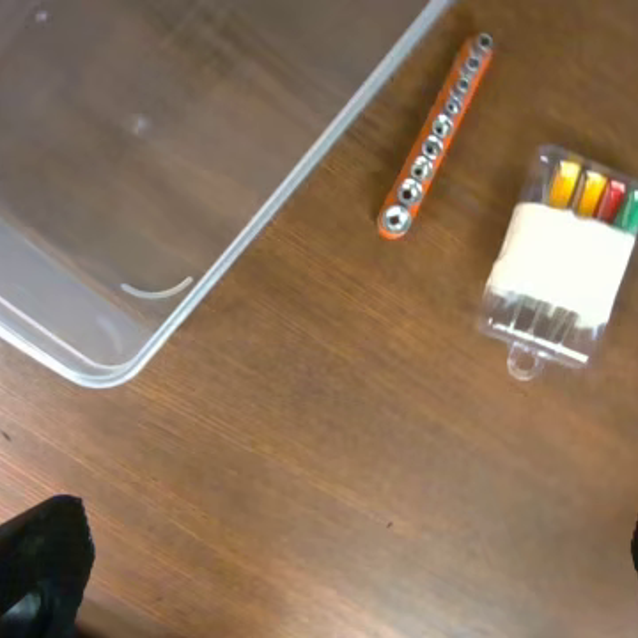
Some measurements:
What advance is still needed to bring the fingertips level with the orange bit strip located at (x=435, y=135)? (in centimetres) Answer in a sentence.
For the fingertips to be even with the orange bit strip located at (x=435, y=135), the arm must advance 25.8 cm.
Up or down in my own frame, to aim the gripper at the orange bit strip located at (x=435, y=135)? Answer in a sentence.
To aim directly at the orange bit strip located at (x=435, y=135), the end effector must shift, in its own frame, up.
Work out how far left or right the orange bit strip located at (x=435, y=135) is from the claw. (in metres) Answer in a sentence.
Compared with the fingertips, the orange bit strip located at (x=435, y=135) sits off to the side by 0.037 m to the right.
